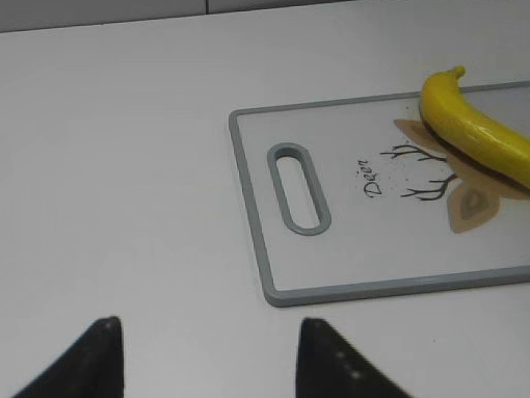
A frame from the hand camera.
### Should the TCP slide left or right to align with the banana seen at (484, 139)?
Right.

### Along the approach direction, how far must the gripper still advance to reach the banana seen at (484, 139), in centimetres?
It's 32.6 centimetres.

